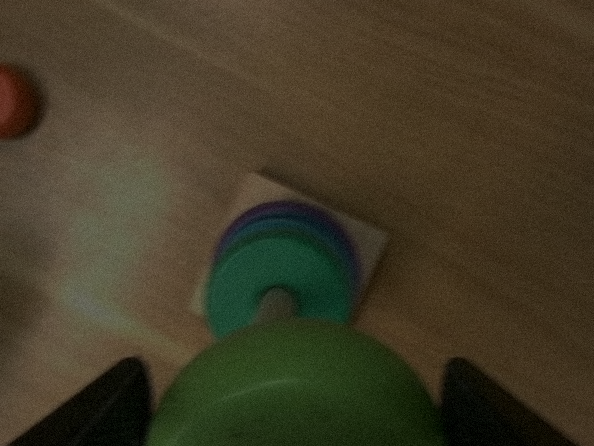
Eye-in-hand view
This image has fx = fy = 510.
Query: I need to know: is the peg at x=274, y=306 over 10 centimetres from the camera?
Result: Yes
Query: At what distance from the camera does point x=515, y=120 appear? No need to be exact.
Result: About 29 centimetres from the camera.
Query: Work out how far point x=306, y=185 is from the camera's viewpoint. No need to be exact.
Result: About 29 centimetres from the camera.
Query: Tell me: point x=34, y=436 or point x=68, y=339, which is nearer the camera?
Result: Point x=34, y=436 is nearer.
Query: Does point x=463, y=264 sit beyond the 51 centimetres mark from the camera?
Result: No
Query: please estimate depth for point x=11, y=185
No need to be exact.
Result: That's 30 centimetres.
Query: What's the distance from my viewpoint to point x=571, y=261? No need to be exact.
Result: 29 centimetres or so.
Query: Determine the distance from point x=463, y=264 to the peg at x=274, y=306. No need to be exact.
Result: Just about 15 centimetres.
